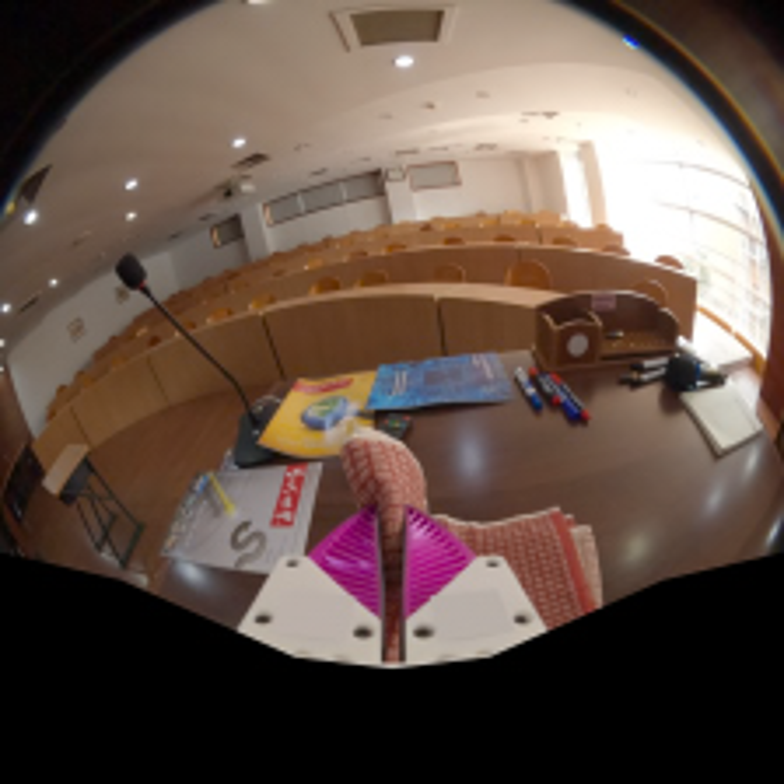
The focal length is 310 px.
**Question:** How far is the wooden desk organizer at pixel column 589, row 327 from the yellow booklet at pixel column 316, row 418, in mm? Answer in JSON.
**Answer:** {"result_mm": 592}

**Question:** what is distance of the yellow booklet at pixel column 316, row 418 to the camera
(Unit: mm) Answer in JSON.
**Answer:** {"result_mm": 597}

